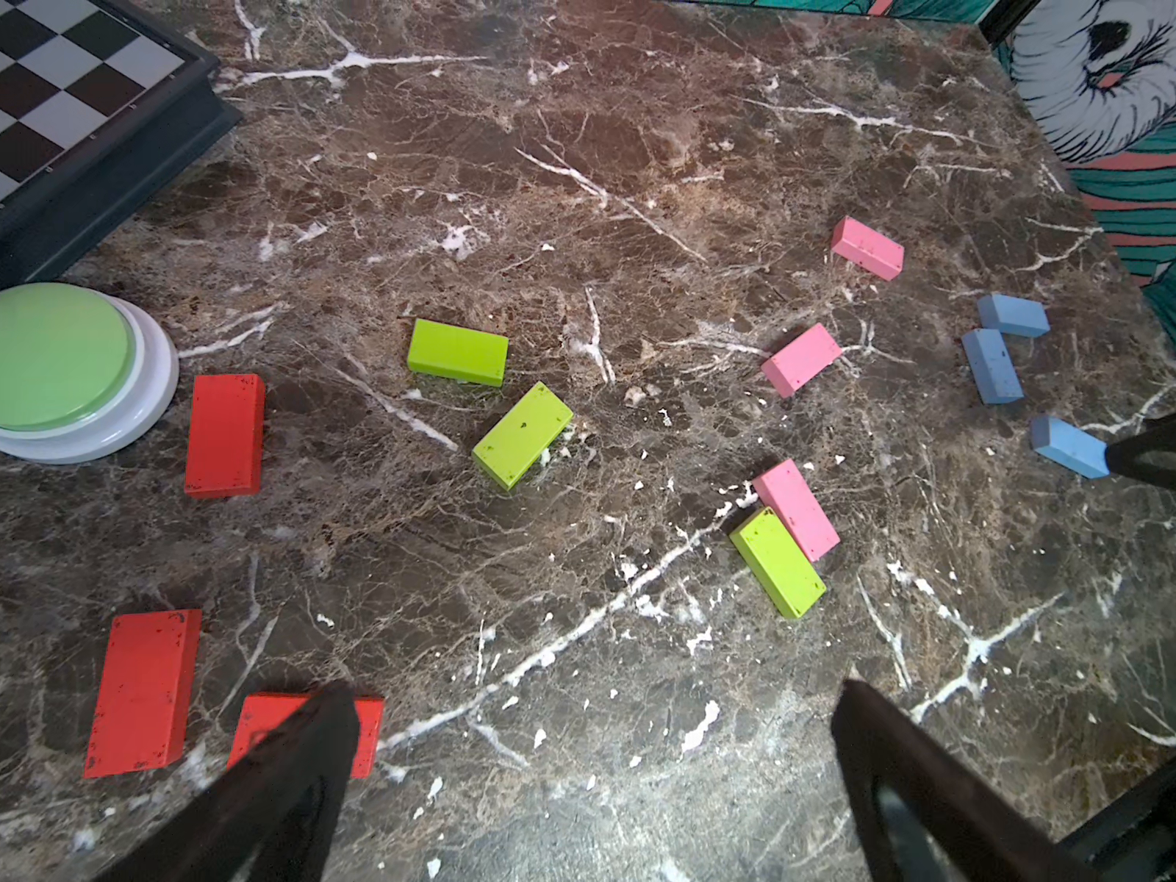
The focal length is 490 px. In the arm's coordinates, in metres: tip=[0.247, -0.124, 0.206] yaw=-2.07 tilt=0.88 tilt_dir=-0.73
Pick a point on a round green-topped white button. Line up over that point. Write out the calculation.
Round green-topped white button: at (37, 355)
Going straight down, the gripper lands at: (500, 664)
Offset right in the picture ≈ -0.228 m
Offset up in the picture ≈ 0.131 m
Picture right, in the arm's axes = (cos(yaw), sin(yaw)) = (cos(-2.07), sin(-2.07)) = (-0.479, -0.878)
Picture up, in the arm's axes = (-sin(yaw), cos(yaw)) = (0.878, -0.479)
Move = offset right · picture right + offset up · picture up = -0.228 · (-0.479, -0.878) + 0.131 · (0.878, -0.479) = (0.224, 0.137) m
Goal = tip + move = (0.247, -0.124) + (0.224, 0.137) = (0.471, 0.013) m
Length of the move = √(0.224² + 0.137²) = 0.263 m
Lined up to begin with (within 0.02 m)? 0.263 ≥ 0.02, so no
